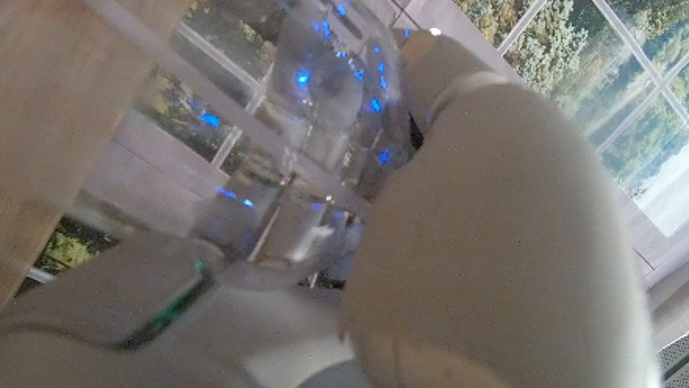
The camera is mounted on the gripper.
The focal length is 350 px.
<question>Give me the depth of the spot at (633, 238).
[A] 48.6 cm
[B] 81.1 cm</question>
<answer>[A]</answer>
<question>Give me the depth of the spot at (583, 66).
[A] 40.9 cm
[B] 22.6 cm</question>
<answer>[A]</answer>
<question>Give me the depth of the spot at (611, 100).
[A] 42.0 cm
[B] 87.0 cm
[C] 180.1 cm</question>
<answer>[A]</answer>
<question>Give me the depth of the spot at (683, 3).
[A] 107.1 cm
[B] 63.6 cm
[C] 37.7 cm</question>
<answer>[C]</answer>
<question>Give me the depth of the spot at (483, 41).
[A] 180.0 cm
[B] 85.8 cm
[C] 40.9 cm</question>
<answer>[C]</answer>
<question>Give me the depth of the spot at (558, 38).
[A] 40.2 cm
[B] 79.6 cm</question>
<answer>[A]</answer>
